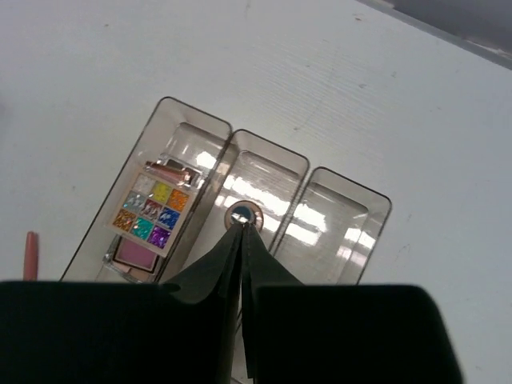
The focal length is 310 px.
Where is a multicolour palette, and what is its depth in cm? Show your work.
Location: (154, 207)
Endpoints: (136, 241), (166, 181)
Size in pixels = √((166 - 136)² + (241 - 181)²) = 67 px
Real size ≈ 6.4 cm
Depth = focal length × real size / size in pixels = 310 × 6.4 / 67 = 29.6 cm
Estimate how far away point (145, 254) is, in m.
0.298
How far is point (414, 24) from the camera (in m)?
0.370
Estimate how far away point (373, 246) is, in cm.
33.1
